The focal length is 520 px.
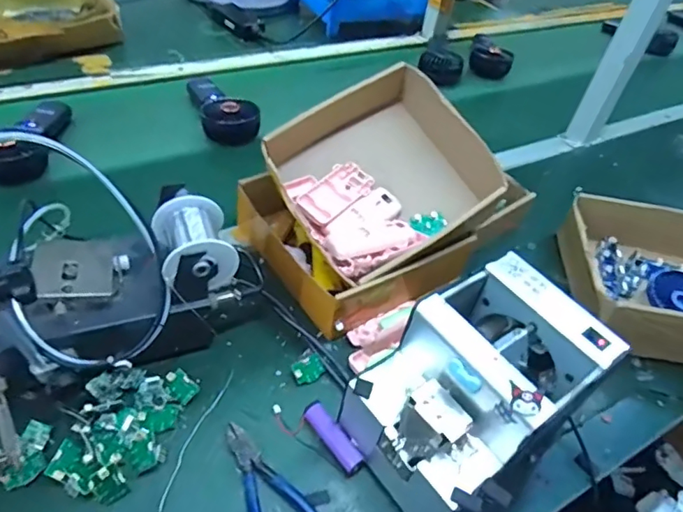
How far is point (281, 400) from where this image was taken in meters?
0.501

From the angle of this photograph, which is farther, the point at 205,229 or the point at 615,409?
the point at 615,409

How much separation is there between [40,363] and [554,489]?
46.3 centimetres

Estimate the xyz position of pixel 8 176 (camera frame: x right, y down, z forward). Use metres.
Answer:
(-0.426, -0.102, 0.670)

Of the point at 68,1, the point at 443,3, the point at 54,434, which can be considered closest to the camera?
the point at 54,434

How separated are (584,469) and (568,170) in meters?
0.492

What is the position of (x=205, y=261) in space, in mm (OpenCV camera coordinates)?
(-117, 5, 451)

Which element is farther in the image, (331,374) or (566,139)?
(566,139)

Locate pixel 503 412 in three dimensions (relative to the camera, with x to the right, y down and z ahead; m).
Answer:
(0.116, 0.112, 0.374)

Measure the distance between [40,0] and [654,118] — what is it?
117.0 cm

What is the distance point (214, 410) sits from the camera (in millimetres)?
483

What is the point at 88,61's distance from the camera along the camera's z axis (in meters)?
0.891

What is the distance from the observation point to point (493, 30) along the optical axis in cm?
125.6

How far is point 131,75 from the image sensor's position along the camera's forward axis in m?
0.889

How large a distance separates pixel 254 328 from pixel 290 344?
0.141 feet

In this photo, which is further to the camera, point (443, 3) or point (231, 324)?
point (443, 3)

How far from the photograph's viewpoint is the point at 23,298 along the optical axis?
352 mm

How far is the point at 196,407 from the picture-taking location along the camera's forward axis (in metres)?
0.481

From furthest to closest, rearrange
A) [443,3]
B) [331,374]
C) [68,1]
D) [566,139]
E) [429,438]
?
[443,3] → [68,1] → [566,139] → [331,374] → [429,438]

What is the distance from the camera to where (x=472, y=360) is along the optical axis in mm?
390

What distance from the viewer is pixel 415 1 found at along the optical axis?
3.761 ft

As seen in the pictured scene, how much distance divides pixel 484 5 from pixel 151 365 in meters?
1.289

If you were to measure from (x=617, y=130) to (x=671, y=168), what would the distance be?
0.120 meters
